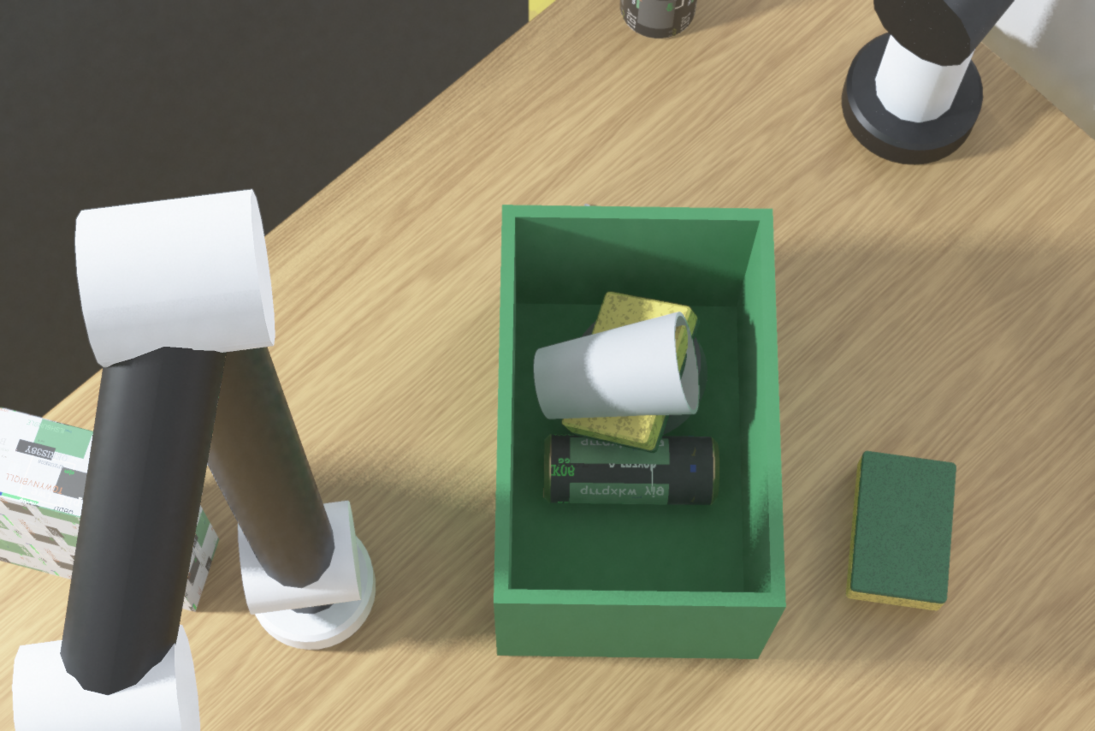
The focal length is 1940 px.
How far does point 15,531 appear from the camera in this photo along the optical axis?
138.4cm

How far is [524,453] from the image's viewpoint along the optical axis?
1537 mm

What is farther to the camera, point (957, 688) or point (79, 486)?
point (957, 688)

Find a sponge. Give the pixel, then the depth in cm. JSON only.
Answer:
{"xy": [902, 531], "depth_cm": 149.1}

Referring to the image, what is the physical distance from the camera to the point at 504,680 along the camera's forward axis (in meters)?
1.476

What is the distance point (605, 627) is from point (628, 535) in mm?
138

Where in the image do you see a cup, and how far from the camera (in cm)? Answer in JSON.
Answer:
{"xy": [618, 373], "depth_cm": 141.1}

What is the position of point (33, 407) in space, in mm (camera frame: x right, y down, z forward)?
(-597, 49, 2252)

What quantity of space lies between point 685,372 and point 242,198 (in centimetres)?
63.2

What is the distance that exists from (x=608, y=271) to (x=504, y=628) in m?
0.301

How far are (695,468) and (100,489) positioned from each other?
0.647 m

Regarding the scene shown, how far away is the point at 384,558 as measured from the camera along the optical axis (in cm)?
150.8

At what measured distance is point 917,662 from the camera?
1484mm

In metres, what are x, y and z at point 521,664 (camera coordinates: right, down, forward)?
(-0.020, 0.228, 1.480)

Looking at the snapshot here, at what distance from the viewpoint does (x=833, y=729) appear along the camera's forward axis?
1.466m

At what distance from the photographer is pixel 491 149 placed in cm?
163.4

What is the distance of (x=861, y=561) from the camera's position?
1.482 m

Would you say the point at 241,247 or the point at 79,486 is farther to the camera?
the point at 79,486

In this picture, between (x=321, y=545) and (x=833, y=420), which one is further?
(x=833, y=420)
